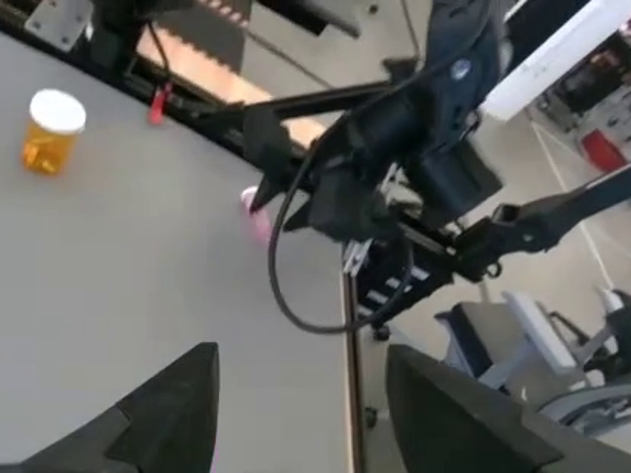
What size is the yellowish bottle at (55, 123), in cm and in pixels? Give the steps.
Actual size ≈ 7.5 cm
Edge pixels: (48, 174), (60, 91)
Apparent size = sqrt((60 - 48)^2 + (174 - 91)^2) = 84 px
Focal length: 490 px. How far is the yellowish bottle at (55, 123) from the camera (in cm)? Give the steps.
Depth = focal length * actual size / apparent size = 490 * 7.5 / 84 = 43.8 cm
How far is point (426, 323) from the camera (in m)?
1.792
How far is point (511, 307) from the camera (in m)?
1.245
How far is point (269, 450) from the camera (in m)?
0.437
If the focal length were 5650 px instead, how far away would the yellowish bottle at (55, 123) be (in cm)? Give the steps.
Depth = focal length * actual size / apparent size = 5650 * 7.5 / 84 = 504.5 cm
